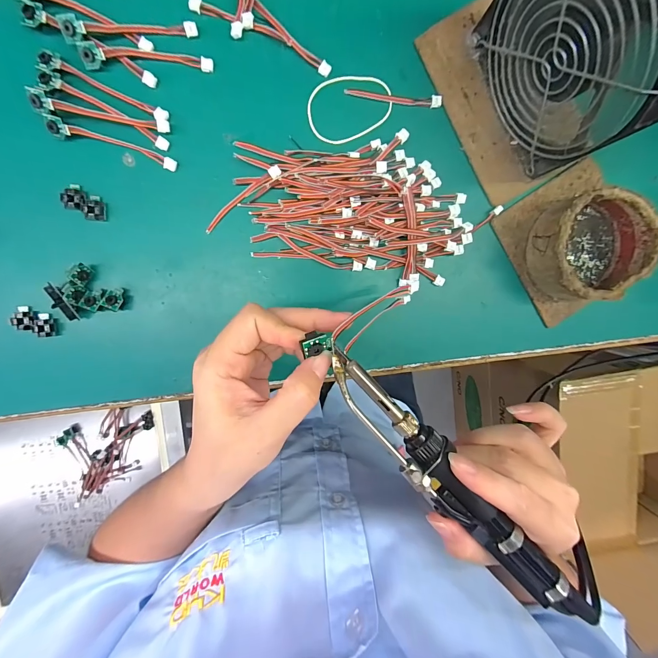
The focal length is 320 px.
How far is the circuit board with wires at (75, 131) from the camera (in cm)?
23.9
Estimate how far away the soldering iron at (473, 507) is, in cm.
18.5
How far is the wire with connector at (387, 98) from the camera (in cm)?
25.3
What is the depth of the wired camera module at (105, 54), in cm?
23.3
